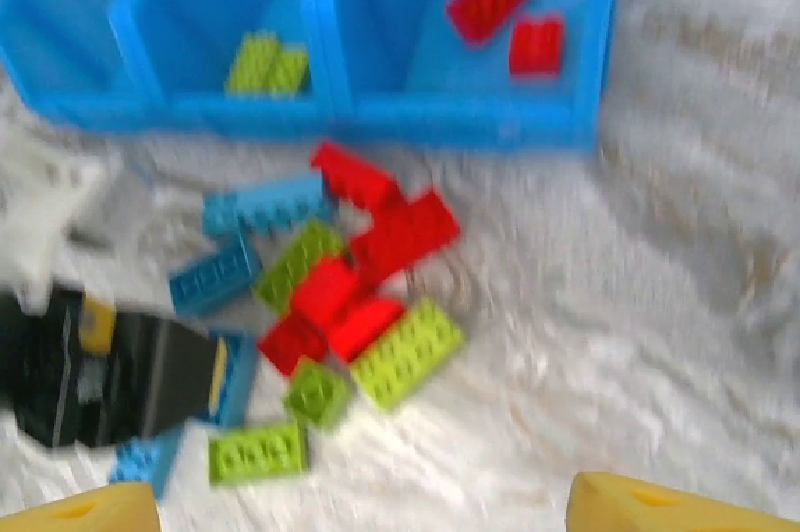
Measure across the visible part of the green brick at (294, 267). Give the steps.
True size: about 6.5 cm
Edge pixels: (264, 300), (332, 229)
Size in the image = sqrt((332 - 264)^2 + (300 - 229)^2) = 98 px
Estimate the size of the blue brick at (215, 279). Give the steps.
True size: about 6.8 cm
Edge pixels: (175, 306), (256, 253)
Size in the image = sqrt((256 - 175)^2 + (306 - 253)^2) = 97 px
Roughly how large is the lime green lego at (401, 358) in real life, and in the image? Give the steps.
True size: about 6.4 cm
Edge pixels: (365, 393), (446, 317)
Size in the image = sqrt((446 - 365)^2 + (393 - 317)^2) = 111 px
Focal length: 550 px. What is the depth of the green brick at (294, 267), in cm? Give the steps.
Depth = focal length * true size / size in the image = 550 * 6.5 / 98 = 36.5 cm
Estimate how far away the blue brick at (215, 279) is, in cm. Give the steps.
Depth = focal length * true size / size in the image = 550 * 6.8 / 97 = 38.6 cm
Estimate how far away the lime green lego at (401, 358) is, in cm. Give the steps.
Depth = focal length * true size / size in the image = 550 * 6.4 / 111 = 31.7 cm
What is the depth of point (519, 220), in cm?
33.5
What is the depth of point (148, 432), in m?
0.243
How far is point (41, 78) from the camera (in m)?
0.461
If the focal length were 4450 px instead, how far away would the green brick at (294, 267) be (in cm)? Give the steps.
Depth = focal length * true size / size in the image = 4450 * 6.5 / 98 = 295.2 cm
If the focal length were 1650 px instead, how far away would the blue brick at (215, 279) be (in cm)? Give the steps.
Depth = focal length * true size / size in the image = 1650 * 6.8 / 97 = 115.7 cm
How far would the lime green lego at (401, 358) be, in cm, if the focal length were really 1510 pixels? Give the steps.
Depth = focal length * true size / size in the image = 1510 * 6.4 / 111 = 87.1 cm
